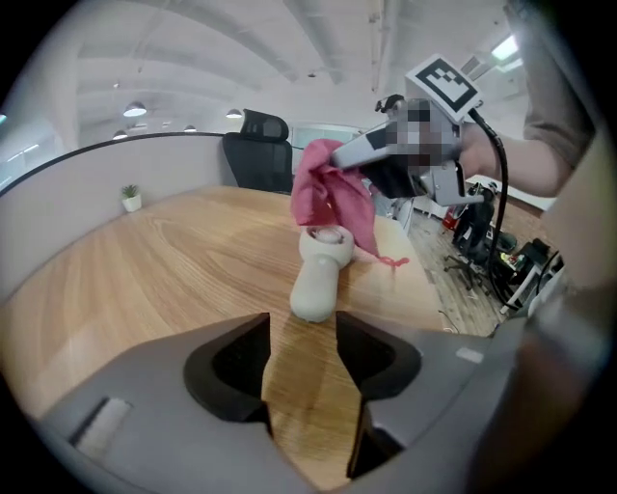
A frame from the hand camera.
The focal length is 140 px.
camera-nearest of the point at (375, 353) and the fan near (322, 268) = point at (375, 353)
distant one of the point at (347, 249), the point at (342, 117) = point at (342, 117)
the point at (323, 140) camera range (cm) = 15.0
measured depth of the point at (194, 272) (cm) = 16.1
the point at (395, 223) depth (cm) = 39.0
line length the point at (194, 272) to the fan near (322, 268) (cm) = 16.3
